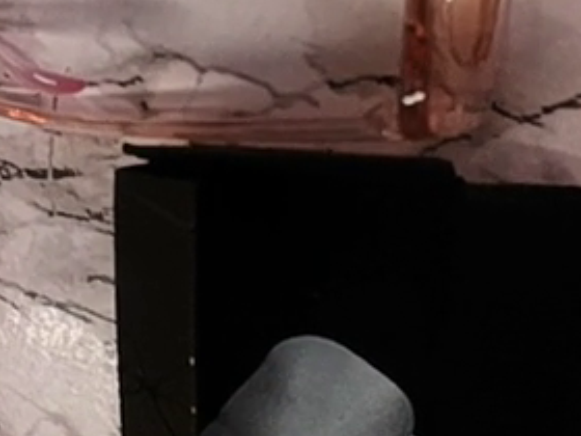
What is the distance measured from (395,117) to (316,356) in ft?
0.145

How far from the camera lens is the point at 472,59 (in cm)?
11.7

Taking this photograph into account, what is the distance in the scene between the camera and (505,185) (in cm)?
11.9

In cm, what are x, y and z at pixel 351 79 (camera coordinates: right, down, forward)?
(1.1, -2.4, 12.3)

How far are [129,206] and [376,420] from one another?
5.8 cm

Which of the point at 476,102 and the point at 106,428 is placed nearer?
the point at 476,102

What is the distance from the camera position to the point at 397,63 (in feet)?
0.394

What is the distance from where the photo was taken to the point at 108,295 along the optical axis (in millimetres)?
143

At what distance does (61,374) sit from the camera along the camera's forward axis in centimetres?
15.0

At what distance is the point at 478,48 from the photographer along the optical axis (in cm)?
11.6

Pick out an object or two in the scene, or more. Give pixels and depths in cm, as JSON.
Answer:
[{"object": "black case", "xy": [579, 316], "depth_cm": 10.6}]

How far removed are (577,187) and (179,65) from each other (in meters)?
0.075

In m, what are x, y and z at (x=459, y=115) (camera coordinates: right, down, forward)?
(0.029, -0.017, 0.119)

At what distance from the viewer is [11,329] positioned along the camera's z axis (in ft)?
0.496

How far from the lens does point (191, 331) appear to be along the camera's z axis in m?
0.103

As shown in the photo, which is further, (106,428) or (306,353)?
(106,428)

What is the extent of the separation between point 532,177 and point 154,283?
6.5 cm
